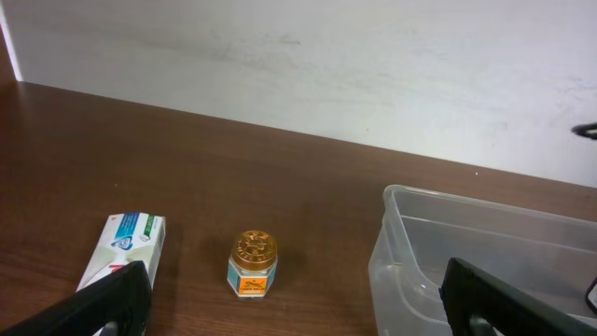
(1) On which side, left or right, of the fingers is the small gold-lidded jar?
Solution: Left.
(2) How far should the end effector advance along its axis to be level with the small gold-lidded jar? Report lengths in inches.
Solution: 5.0 inches.
